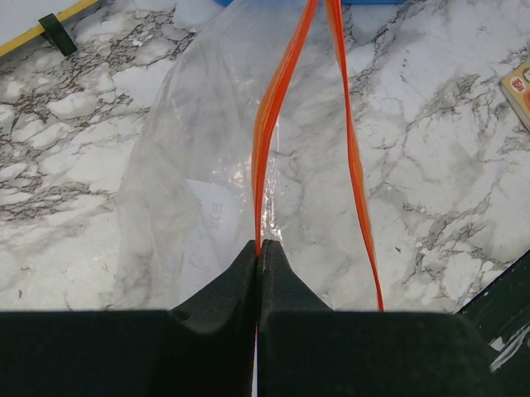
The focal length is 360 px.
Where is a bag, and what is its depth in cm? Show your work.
Pixel: (243, 141)
Endpoints: (131, 152), (357, 155)
Size in the image = √((357 - 131)² + (155 - 152)²) = 226 px
Physical size ≈ 22.1 cm
Depth = focal length · physical size / size in the image = 360 · 22.1 / 226 = 35.2 cm
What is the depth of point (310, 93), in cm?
37.6
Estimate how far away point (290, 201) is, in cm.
35.2
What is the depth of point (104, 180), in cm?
31.1
